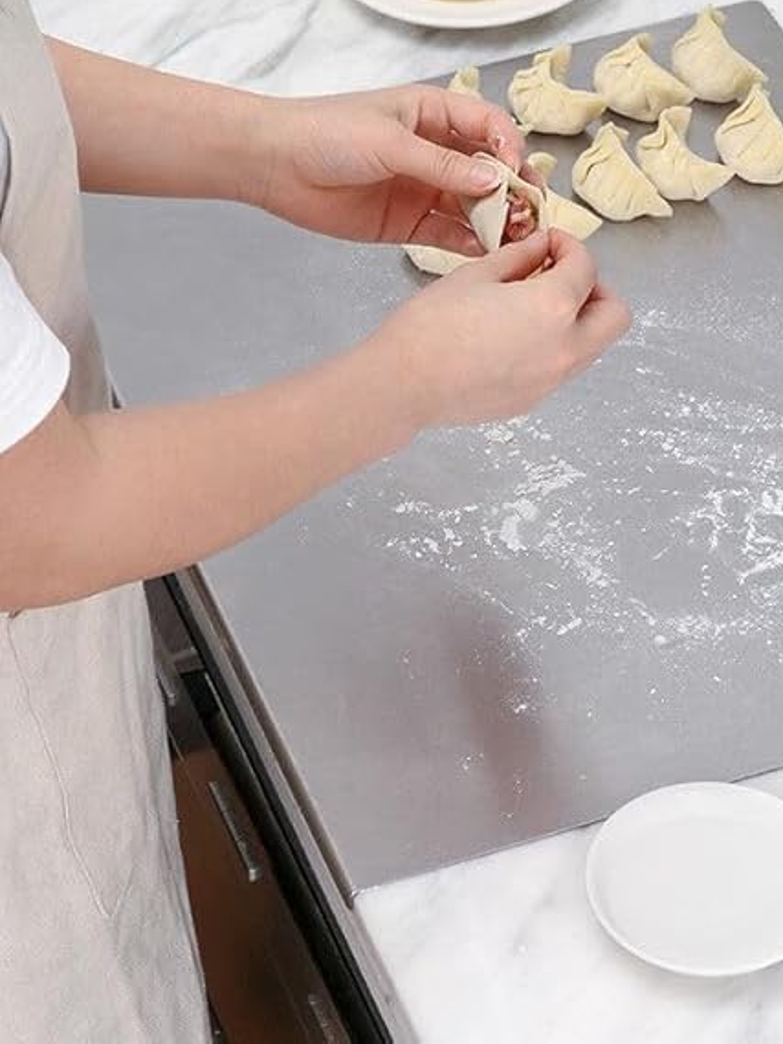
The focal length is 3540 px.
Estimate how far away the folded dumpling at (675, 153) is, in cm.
157.2
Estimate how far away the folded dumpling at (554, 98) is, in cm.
160.2
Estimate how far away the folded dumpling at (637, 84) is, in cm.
161.0
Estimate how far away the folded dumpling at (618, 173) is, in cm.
156.6
